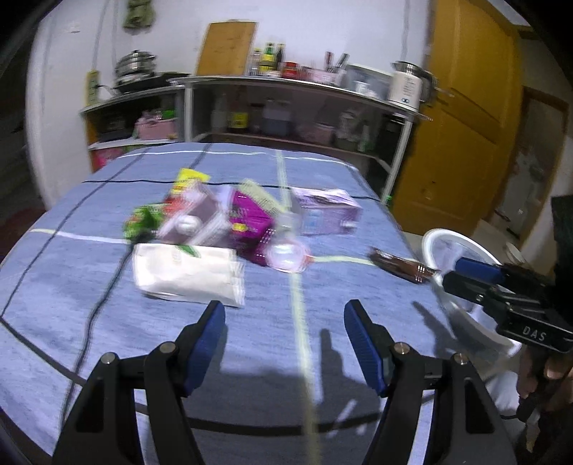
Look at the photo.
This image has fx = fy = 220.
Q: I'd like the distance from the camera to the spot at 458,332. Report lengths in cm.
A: 15.8 centimeters, roughly.
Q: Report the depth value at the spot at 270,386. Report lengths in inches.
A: 4.7 inches or so.
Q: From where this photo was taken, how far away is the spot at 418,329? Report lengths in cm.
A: The spot at 418,329 sits about 16.0 centimeters away.
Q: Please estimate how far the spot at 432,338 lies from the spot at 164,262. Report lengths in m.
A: About 0.234 meters apart.
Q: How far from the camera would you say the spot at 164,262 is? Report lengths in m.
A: That's 0.145 meters.
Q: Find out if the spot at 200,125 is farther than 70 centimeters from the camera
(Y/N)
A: Y.
